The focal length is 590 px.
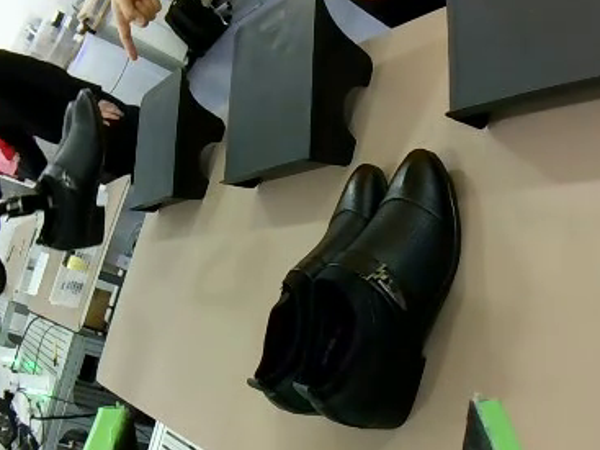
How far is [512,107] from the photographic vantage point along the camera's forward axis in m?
0.50

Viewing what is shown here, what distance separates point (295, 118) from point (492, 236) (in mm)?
309

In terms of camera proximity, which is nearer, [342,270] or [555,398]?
[555,398]

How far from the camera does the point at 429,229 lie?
1.716 ft

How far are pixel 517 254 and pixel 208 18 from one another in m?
3.84

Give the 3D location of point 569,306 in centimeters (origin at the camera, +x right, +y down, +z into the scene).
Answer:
(20.6, 6.0, 41.9)

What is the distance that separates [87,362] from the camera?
2085 millimetres

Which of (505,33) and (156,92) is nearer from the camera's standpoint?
(505,33)

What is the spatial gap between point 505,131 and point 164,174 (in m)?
0.67

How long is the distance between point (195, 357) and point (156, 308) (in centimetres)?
21.8

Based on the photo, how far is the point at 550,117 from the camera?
1.634 ft

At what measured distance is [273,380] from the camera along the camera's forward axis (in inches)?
20.63

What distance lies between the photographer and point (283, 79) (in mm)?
748

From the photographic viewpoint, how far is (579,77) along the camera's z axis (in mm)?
410

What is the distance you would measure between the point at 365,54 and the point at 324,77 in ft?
0.30

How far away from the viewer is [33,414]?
1936mm

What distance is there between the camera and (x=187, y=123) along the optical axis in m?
1.05

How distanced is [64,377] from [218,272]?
4.457 feet

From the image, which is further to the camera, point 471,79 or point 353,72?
point 353,72

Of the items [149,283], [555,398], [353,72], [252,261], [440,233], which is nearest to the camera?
[555,398]

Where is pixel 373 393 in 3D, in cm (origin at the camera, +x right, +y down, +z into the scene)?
(6.2, 13.9, 47.8)

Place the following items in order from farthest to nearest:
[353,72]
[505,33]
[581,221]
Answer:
[353,72], [505,33], [581,221]

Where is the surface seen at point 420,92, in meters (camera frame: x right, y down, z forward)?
(0.139, -0.153, 0.664)
